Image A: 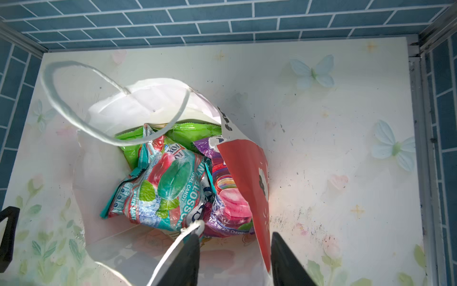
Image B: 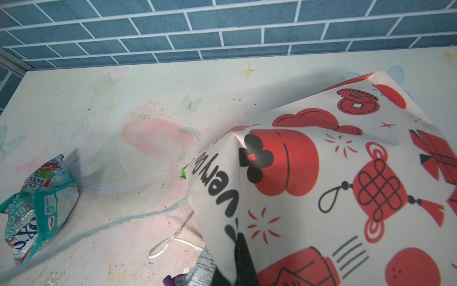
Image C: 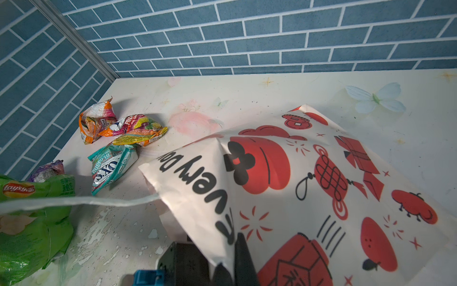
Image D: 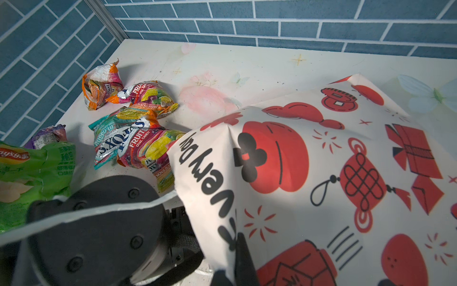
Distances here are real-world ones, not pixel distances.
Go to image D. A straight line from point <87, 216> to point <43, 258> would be 1.9cm long.
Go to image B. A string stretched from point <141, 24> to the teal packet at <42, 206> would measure 36.0cm.
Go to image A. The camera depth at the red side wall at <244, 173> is 15.5cm.
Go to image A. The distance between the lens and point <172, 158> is 20.9cm.
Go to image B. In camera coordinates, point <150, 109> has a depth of 35.6cm.
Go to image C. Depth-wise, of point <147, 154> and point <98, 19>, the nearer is point <147, 154>.
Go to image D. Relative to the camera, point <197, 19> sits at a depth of 45.5cm.
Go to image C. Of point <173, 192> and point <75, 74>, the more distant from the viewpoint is point <75, 74>.
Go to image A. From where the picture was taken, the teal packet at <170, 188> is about 19.8cm away.
